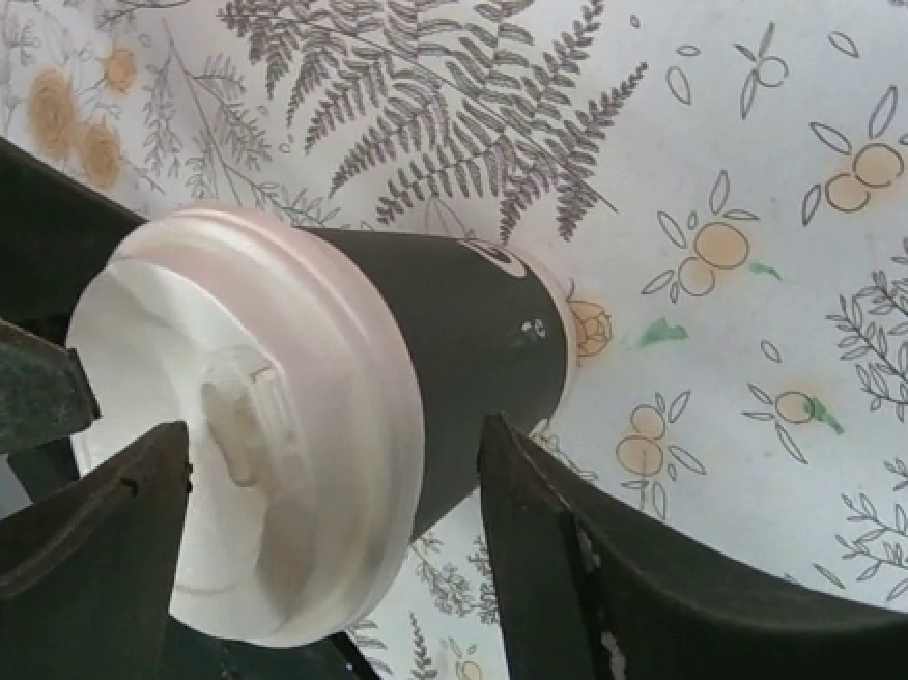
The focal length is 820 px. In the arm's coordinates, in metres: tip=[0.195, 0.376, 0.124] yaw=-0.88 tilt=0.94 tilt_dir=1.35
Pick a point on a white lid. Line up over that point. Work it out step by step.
White lid: pixel (227, 322)
Going straight down, the gripper lands at: (333, 441)
Gap right in the picture ≈ -0.011 m
Gap up in the picture ≈ 0.022 m
Picture right, in the arm's axes = (cos(yaw), sin(yaw)) = (cos(-0.88), sin(-0.88)) = (0.637, -0.771)
Picture up, in the arm's axes = (-sin(yaw), cos(yaw)) = (0.771, 0.637)
Move = gap right · picture right + gap up · picture up = -0.011 · (0.637, -0.771) + 0.022 · (0.771, 0.637) = (0.010, 0.022) m
New position = tip + move = (0.195, 0.376) + (0.010, 0.022) = (0.205, 0.398) m
Length of the move = √(0.010² + 0.022²) = 0.024 m
Lined up to begin with (within 0.02 m)? 0.024 ≥ 0.02, so no
